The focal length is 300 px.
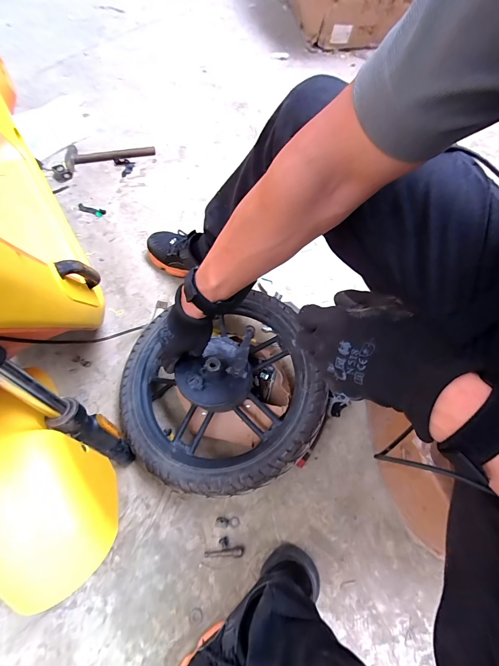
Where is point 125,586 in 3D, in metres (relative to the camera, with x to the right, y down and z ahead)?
(-0.202, 0.411, 0.487)

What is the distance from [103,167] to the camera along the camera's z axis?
952mm

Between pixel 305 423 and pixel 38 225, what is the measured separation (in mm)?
752

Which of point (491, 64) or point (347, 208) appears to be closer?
point (491, 64)

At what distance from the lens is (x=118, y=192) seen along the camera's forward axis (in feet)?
2.978

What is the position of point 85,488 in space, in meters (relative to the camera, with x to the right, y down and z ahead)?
(-0.209, 0.198, 0.383)

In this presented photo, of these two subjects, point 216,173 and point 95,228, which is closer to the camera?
point 95,228

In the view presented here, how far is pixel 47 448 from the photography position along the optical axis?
0.376m

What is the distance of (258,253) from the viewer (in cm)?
31.7

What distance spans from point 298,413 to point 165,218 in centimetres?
67.0

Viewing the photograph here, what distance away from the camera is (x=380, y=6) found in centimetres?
120.1

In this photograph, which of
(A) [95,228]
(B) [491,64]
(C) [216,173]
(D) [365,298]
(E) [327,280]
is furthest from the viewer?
(C) [216,173]

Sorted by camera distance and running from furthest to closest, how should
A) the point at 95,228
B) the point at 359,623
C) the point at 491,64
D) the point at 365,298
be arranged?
the point at 95,228 > the point at 359,623 > the point at 365,298 > the point at 491,64

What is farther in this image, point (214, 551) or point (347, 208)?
point (214, 551)

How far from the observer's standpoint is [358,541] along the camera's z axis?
0.507m

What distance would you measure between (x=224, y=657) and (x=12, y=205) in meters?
0.896

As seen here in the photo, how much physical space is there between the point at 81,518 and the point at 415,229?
51.0cm

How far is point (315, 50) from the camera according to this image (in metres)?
1.246

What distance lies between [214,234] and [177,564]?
0.579m

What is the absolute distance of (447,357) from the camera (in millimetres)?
195

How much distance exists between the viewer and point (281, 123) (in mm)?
339

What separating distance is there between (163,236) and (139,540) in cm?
63.4

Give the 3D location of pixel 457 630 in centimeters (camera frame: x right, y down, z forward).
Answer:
(13.1, 18.8, 18.9)
